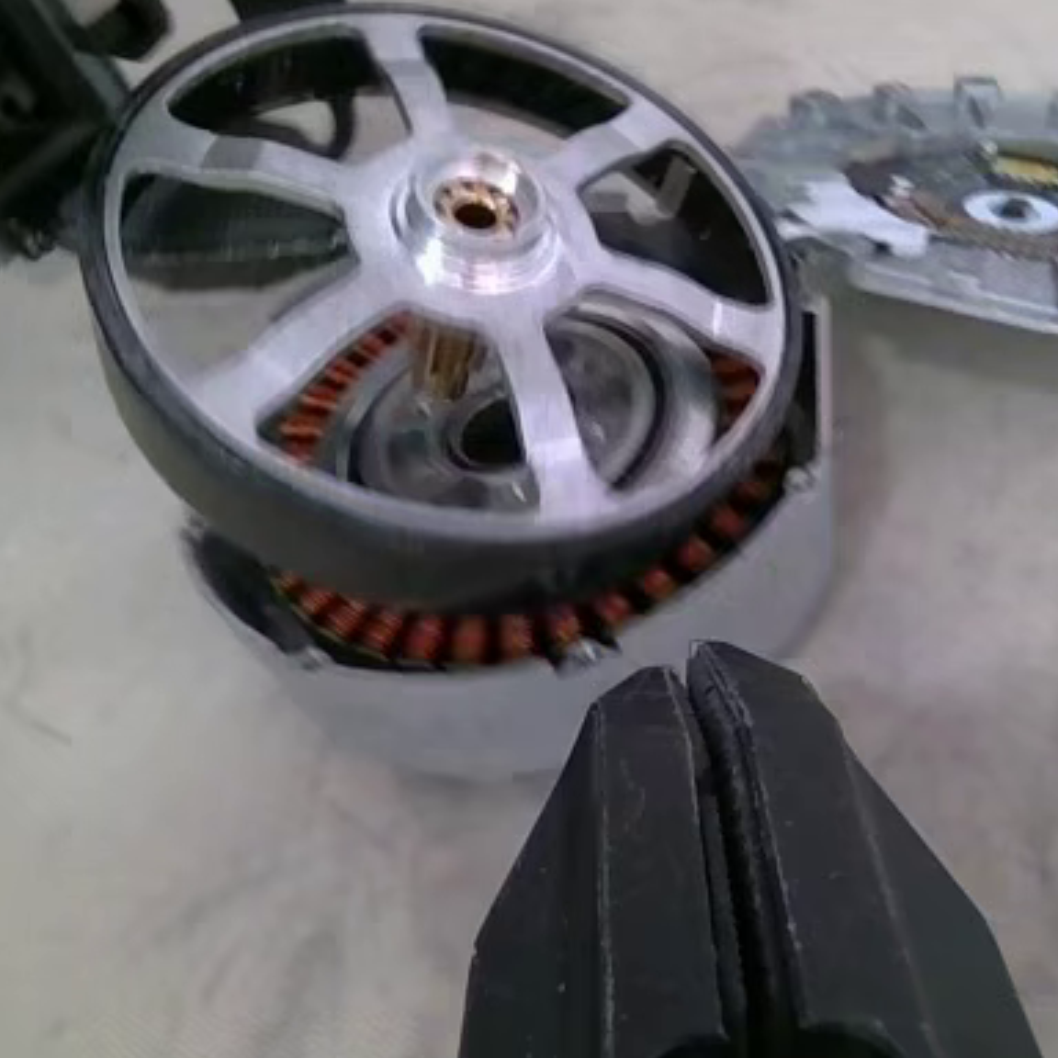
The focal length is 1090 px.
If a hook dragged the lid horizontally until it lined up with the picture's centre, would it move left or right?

left

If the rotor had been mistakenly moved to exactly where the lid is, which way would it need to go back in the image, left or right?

left

